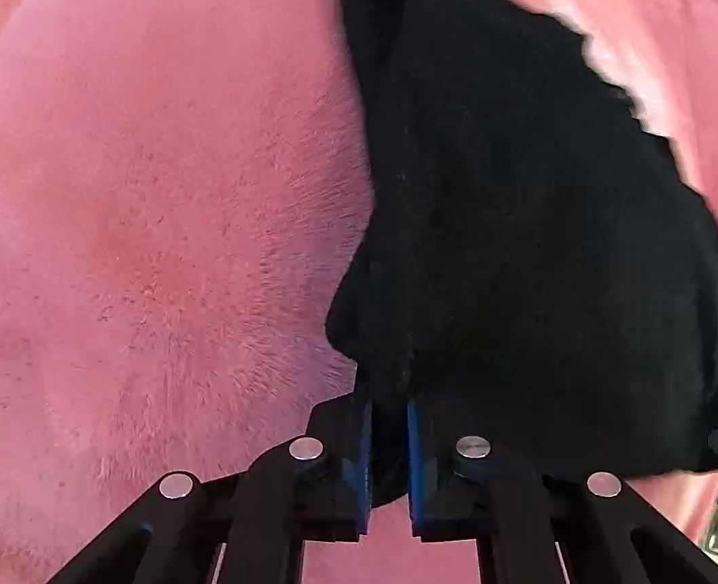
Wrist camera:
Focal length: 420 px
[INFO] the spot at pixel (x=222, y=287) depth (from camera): 0.125 meters
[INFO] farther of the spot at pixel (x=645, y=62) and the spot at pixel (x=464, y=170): the spot at pixel (x=645, y=62)
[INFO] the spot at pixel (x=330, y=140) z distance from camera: 0.143 meters
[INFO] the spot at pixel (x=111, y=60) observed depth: 0.119 meters
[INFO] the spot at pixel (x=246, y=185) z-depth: 0.131 meters
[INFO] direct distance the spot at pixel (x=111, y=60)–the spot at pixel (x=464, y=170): 0.144 meters
